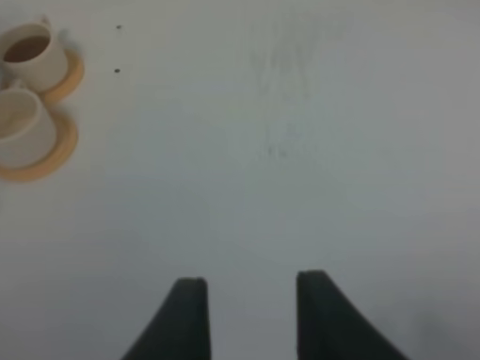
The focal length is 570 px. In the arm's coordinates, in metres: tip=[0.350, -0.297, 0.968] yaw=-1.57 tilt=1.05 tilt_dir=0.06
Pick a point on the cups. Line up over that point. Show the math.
Cups: pixel (12, 122)
Where the gripper would land: below the image
Error right in the image ≈ -0.210 m
Error up in the image ≈ 0.277 m
Image right, in the arm's axes = (cos(yaw), sin(yaw)) = (cos(-1.57), sin(-1.57)) = (0.001, -1.000)
Image up, in the arm's axes = (-sin(yaw), cos(yaw)) = (1.000, 0.001)
Move = error right × image right + error up × image up = -0.210 × (0.001, -1.000) + 0.277 × (1.000, 0.001) = (0.277, 0.210) m
New position = tip + move = (0.350, -0.297) + (0.277, 0.210) = (0.627, -0.087) m
Length of the move = √(0.277² + 0.210²) = 0.348 m
Already lined up (within 0.02 m)? 0.348 ≥ 0.02, so no
